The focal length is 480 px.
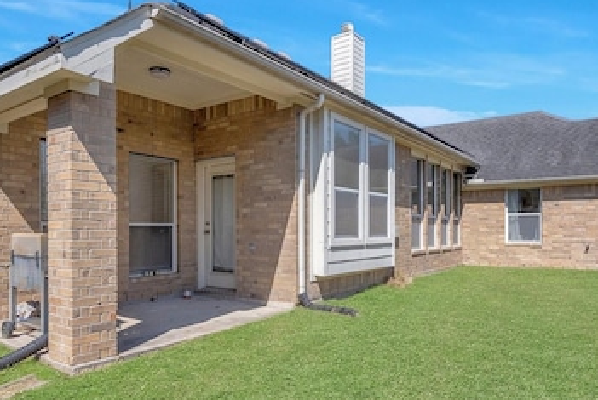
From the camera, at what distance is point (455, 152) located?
12737 mm

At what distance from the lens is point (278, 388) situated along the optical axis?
12.8ft

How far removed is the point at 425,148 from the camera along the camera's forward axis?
1145 cm

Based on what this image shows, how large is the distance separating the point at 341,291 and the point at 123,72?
4701 mm

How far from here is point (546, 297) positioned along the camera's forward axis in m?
8.50

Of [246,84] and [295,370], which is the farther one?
[246,84]

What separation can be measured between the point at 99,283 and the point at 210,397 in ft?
5.07

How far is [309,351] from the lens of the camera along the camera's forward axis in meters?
4.92

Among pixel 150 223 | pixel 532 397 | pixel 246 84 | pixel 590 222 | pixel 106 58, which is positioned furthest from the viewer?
pixel 590 222

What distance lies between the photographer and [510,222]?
1440 centimetres

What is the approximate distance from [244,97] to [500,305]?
17.0ft

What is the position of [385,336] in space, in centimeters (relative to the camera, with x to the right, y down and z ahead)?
(101, 159, 554)

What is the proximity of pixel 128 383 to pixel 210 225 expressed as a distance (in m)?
4.52

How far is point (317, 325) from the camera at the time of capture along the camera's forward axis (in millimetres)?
5972

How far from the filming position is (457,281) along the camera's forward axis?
10483 mm

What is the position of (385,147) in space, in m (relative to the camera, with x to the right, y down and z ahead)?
(1.65, -0.99, 9.18)

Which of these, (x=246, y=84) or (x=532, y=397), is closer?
(x=532, y=397)

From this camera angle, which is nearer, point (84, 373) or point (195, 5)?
point (84, 373)

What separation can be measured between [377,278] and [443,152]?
4604 mm

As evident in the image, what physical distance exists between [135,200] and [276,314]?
9.48 feet

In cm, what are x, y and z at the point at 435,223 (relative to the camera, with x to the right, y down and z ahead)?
(356, 64, 1258)

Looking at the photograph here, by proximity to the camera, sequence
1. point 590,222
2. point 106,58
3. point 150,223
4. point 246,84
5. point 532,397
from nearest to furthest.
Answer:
point 532,397 < point 106,58 < point 246,84 < point 150,223 < point 590,222

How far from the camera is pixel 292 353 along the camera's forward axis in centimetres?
484
